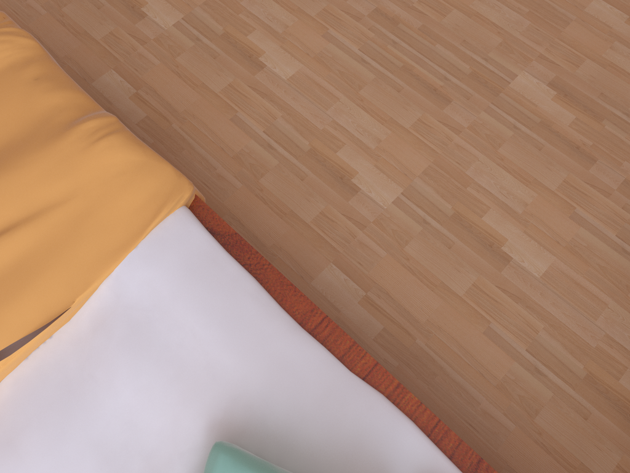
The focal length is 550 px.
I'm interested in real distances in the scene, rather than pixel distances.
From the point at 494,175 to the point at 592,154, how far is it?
26 centimetres

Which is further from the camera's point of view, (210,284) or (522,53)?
(522,53)

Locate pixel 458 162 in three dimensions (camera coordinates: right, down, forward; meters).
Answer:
(0.36, -0.19, 1.36)

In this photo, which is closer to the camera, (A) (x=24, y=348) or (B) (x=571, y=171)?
(A) (x=24, y=348)

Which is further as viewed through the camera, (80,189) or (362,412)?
(80,189)

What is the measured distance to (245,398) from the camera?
835 mm

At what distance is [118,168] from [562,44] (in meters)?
1.24

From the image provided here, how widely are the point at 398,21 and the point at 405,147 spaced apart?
419mm

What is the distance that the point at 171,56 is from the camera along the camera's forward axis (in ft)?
4.91

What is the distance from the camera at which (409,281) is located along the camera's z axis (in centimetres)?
124

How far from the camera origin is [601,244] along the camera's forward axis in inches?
50.2

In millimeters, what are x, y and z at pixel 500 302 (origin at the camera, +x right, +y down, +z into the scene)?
(415, 148, 1221)

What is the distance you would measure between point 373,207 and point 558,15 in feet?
2.70

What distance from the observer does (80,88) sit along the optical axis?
1.10 metres

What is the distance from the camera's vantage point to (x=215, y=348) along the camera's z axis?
33.9 inches

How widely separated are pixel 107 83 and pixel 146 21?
0.23 metres

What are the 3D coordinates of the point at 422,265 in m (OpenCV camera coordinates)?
(0.25, 0.07, 1.26)

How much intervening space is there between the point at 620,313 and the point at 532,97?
0.60 m

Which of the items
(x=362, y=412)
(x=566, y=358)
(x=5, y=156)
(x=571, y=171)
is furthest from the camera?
(x=571, y=171)

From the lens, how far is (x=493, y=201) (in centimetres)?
132

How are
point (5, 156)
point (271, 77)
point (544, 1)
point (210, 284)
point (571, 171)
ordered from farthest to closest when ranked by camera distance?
point (544, 1), point (271, 77), point (571, 171), point (5, 156), point (210, 284)

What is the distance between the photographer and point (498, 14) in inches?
61.3

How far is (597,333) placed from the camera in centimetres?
119
